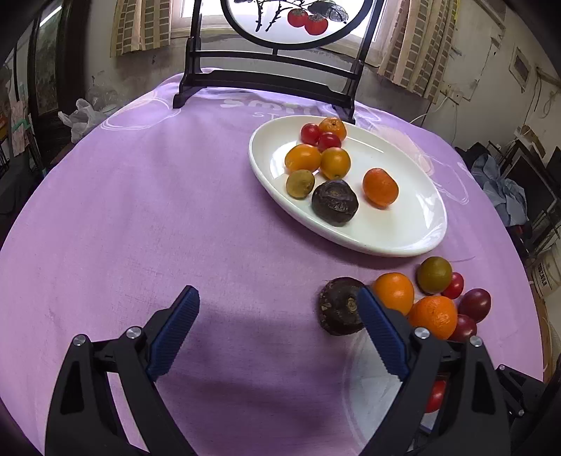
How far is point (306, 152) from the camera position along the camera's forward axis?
0.216 metres

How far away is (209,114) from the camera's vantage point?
302 millimetres

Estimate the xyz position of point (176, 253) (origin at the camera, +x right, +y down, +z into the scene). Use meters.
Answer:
(-0.079, 0.018, 0.156)

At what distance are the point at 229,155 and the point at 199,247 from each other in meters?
0.130

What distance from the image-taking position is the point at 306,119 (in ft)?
0.957

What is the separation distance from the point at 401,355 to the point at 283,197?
0.133 metres

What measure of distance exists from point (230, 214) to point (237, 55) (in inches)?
14.08

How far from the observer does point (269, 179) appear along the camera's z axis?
211 millimetres

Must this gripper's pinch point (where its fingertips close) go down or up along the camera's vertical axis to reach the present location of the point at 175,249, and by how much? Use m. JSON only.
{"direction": "up", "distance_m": 0.020}

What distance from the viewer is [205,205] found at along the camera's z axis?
0.626 ft

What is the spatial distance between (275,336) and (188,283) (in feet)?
0.237

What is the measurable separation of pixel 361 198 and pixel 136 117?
373 millimetres

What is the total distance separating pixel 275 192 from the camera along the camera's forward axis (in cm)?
16.8

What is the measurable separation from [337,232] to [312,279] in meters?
0.043

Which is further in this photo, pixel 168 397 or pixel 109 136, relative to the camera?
pixel 109 136

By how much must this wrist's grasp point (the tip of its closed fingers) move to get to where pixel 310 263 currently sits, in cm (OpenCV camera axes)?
(2.7, -0.8, 4.3)

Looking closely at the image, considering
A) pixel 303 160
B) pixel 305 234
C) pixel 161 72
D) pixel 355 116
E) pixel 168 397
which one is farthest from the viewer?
pixel 161 72

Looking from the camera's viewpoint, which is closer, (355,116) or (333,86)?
(355,116)

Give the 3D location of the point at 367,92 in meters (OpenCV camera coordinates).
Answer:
(0.454, -0.699, 0.853)

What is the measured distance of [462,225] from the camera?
0.260m

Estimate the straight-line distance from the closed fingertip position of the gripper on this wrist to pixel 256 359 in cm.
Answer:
5.1

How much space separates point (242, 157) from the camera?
24.4 centimetres

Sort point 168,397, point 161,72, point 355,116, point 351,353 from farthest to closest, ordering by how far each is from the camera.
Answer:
1. point 161,72
2. point 355,116
3. point 351,353
4. point 168,397

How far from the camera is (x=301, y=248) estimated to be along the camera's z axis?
0.181 m

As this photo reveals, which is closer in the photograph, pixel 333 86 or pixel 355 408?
pixel 355 408

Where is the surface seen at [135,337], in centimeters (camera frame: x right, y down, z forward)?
(-5.5, 4.1, 6.3)

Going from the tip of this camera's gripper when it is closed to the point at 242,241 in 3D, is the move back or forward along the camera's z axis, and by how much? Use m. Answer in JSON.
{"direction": "forward", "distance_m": 0.045}
